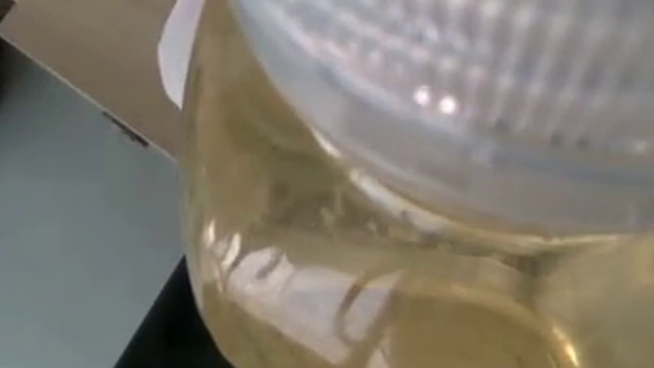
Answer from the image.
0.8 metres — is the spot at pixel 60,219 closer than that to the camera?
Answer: nope
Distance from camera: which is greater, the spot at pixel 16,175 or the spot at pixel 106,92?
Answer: the spot at pixel 16,175
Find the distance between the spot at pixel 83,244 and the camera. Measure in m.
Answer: 1.5 metres
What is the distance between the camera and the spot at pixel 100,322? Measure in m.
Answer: 1.4 metres
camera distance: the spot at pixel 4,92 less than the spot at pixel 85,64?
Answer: nope
